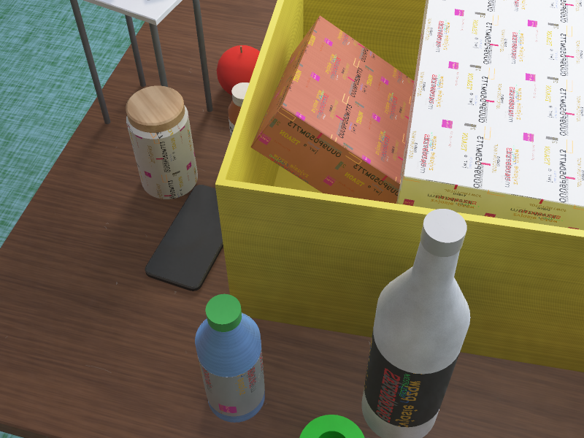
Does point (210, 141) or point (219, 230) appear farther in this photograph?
point (210, 141)

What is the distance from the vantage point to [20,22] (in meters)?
2.116

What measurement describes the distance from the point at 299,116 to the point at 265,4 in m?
0.528

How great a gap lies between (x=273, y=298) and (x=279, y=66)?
26.8 cm

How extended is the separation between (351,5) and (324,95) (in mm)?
249

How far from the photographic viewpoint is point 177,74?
1070 mm

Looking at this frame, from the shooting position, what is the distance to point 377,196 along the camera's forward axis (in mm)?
744

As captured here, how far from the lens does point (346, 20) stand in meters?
0.963

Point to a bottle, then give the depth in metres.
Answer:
(417, 334), 0.576 metres

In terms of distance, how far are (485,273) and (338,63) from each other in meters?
0.282

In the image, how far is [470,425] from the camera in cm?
74.0

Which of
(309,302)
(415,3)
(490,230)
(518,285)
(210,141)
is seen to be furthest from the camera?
(210,141)

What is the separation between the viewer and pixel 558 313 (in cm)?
70.2

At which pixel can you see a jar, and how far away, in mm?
(162, 141), 839 mm

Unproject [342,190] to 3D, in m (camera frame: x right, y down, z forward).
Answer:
(0.051, -0.028, 0.748)

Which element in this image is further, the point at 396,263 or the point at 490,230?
the point at 396,263

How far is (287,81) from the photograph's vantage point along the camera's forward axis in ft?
2.529

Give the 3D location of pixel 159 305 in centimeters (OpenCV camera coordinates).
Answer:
(-14.8, 9.7, 82.9)

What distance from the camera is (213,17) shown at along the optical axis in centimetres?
115.1

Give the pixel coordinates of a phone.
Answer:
[190,242]
